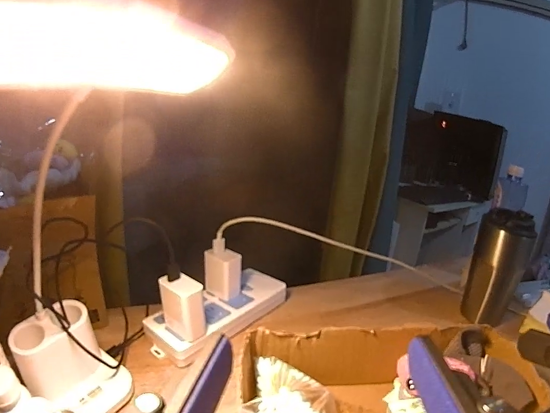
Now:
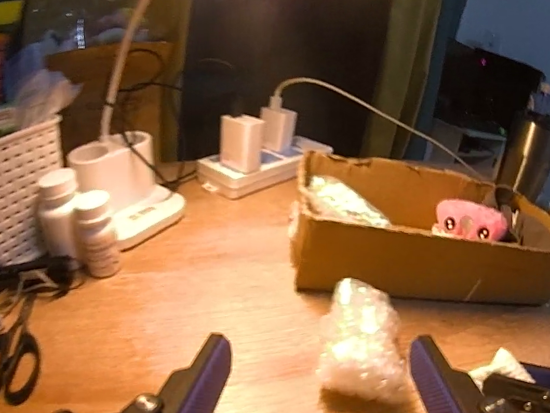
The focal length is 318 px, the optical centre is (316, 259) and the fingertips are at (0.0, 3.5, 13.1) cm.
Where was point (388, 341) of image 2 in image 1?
out of view
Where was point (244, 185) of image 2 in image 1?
[191, 354]
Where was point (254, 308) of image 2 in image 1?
out of view
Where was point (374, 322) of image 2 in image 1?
out of view
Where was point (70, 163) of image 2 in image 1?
[11, 352]
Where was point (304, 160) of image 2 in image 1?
[248, 338]
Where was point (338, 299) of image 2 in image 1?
out of view
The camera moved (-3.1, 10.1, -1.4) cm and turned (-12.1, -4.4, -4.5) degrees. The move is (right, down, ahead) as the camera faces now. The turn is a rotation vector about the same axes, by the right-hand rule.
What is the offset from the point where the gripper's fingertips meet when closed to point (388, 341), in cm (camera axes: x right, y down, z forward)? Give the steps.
In image 1: out of view, so can't triangulate
Depth ≈ 17.5 cm
Right of the camera ≈ 4.1 cm
Down from the camera ≈ 4.7 cm
Offset = (right, down, depth) - fingertips = (4.1, 4.7, 17.5) - (0.0, 3.5, 13.1) = (4.1, 1.2, 4.4) cm
Would closing now pinch that exact spot? no
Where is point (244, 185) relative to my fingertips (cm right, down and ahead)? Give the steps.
In image 1: (191, 354)
Lens distortion: too large to triangulate
Depth ≈ 33.3 cm
Right of the camera ≈ -7.8 cm
Down from the camera ≈ -8.0 cm
Offset = (right, down, depth) - fingertips = (-7.8, -8.0, 33.3) - (0.0, 3.5, 13.1) = (-7.8, -11.5, 20.2) cm
Would closing now pinch that exact spot? no
